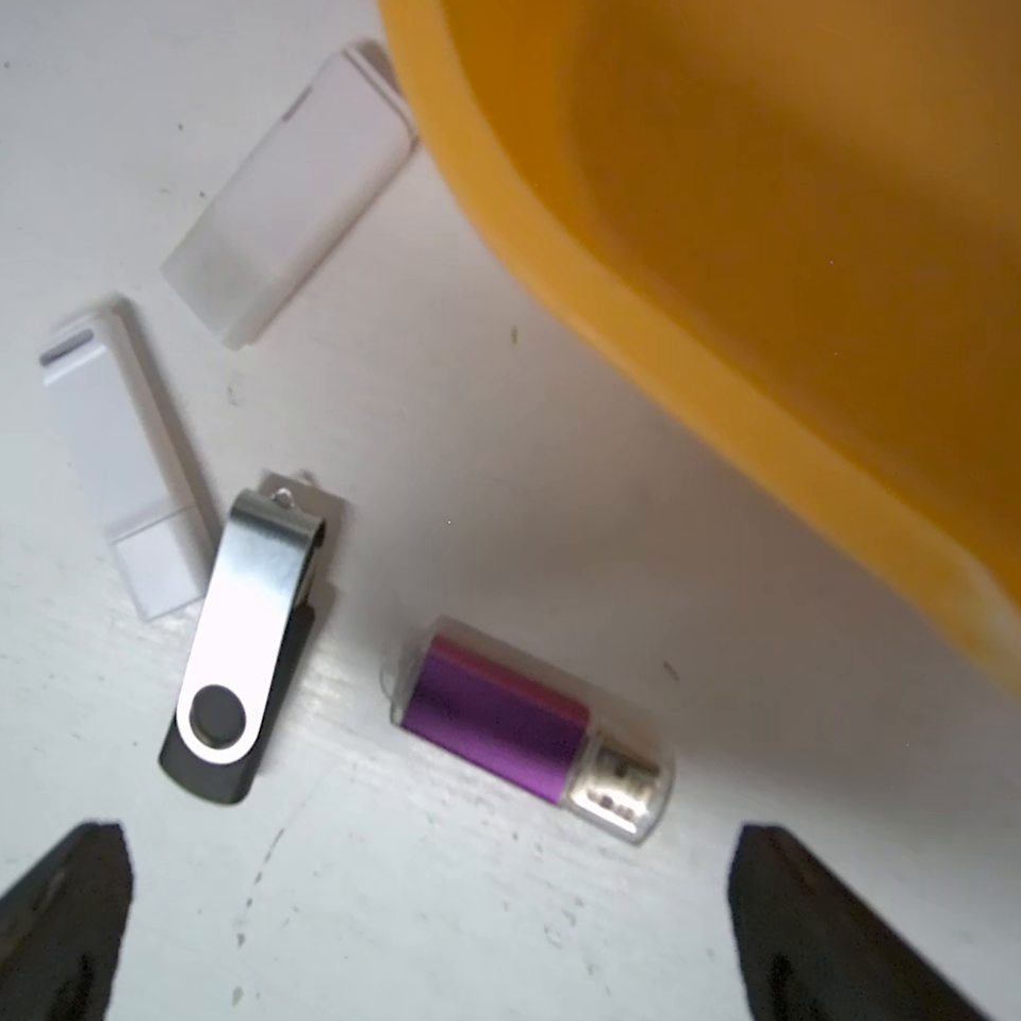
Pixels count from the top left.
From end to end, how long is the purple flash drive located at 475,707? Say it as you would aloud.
Five centimetres.
